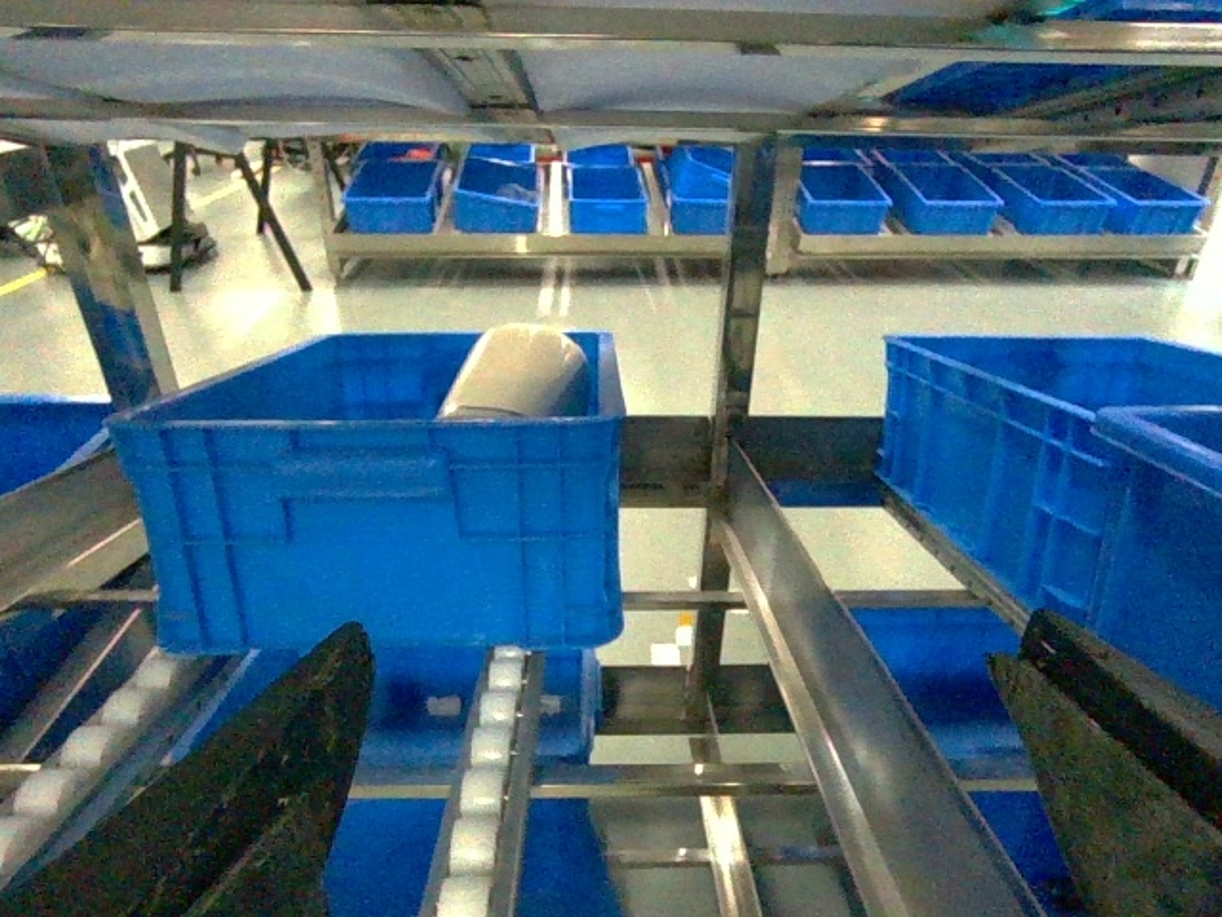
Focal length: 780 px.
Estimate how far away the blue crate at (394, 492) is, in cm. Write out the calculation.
True span ~ 30.0 cm
Endpoints: (135, 496), (618, 489)
Span in the image = sqrt((618 - 135)**2 + (496 - 489)**2) = 483 px
Distance from the camera = focal length * true span / span in the image = 780 * 30.0 / 483 = 48.4 cm
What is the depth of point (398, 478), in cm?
47.3
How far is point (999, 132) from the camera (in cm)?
65.0
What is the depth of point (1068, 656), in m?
0.090
